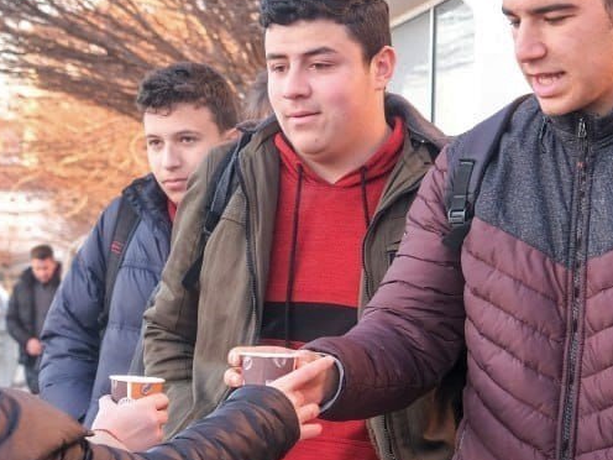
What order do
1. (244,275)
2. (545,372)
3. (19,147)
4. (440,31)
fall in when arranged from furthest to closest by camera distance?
(19,147) → (440,31) → (244,275) → (545,372)

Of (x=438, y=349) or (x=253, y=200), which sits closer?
(x=438, y=349)

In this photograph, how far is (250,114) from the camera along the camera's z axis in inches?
198

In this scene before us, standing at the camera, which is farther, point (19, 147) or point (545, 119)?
point (19, 147)

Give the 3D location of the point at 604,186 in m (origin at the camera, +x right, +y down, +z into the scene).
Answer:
(0.52, -0.08, 3.03)

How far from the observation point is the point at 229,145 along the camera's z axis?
13.5ft

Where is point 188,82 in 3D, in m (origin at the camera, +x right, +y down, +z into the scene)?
(-0.35, -0.44, 5.16)

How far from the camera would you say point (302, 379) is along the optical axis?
3.04 meters

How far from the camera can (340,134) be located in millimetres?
3861

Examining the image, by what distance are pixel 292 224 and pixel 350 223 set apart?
0.13 meters

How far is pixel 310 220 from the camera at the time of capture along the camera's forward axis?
3.92 metres

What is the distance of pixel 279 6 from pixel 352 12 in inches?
6.6

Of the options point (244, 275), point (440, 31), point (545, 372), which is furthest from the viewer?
point (440, 31)

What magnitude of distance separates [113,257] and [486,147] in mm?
2096

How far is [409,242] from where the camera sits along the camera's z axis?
11.0ft

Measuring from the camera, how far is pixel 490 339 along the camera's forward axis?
3.11m

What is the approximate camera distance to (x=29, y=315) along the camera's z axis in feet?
47.2

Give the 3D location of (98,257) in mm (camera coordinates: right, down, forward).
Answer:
(-625, 84, 5189)

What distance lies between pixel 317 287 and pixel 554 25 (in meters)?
1.00

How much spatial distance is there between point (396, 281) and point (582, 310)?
487 mm

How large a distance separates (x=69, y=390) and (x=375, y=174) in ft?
5.16

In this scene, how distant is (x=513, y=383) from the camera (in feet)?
9.97
